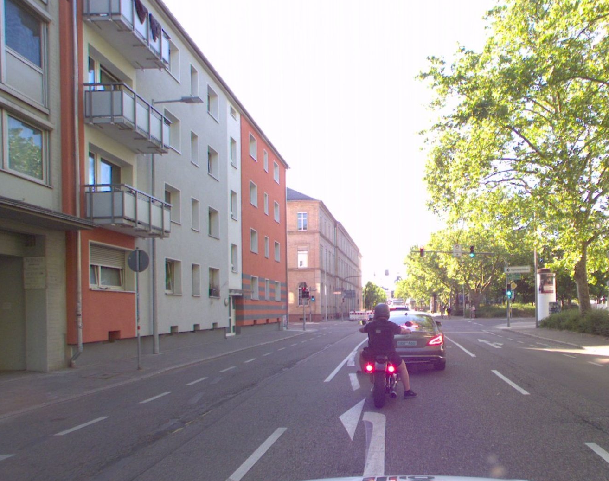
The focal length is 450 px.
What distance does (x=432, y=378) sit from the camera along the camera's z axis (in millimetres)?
9020

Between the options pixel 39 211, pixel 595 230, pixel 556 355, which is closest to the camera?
pixel 39 211

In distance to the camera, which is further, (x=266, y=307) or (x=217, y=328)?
(x=266, y=307)

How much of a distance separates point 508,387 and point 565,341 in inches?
454

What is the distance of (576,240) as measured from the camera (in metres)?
20.2

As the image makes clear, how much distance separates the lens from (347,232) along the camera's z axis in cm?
7256

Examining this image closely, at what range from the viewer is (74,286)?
1314cm

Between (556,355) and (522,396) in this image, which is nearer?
(522,396)

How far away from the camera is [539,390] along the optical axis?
282 inches

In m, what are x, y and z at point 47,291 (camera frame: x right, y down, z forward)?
(-6.17, 1.35, 12.53)

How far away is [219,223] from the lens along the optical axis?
22943 mm

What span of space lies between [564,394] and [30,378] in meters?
11.7

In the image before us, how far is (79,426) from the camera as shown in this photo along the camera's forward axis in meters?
6.78

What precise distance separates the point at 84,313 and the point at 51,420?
247 inches

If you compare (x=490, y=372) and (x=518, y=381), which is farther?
(x=490, y=372)

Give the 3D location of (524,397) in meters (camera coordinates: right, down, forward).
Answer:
(3.65, 2.54, 6.67)

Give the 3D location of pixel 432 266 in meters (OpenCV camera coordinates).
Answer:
(20.92, 3.98, 70.35)

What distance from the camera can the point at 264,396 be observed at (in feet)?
27.1

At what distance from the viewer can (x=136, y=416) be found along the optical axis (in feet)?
23.7

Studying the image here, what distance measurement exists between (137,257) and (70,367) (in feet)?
10.9

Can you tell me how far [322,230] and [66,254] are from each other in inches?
1664

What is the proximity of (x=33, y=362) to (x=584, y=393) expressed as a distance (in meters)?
12.7

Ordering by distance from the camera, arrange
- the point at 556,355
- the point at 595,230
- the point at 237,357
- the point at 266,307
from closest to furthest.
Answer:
the point at 556,355 < the point at 237,357 < the point at 595,230 < the point at 266,307
